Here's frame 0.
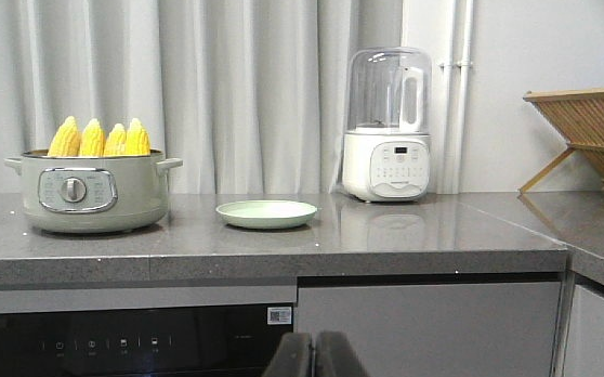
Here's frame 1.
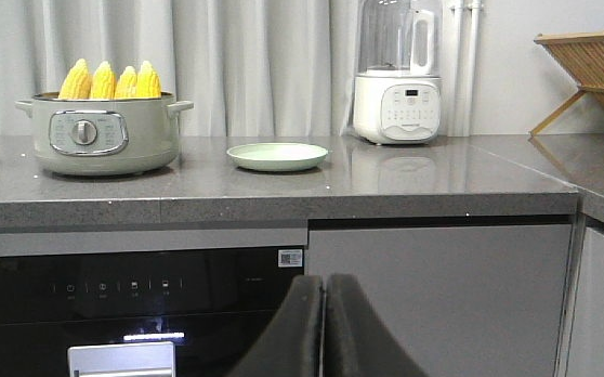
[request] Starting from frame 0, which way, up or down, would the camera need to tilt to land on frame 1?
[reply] down
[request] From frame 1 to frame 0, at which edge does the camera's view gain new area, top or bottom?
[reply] top
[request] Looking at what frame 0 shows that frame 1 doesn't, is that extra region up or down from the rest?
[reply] up
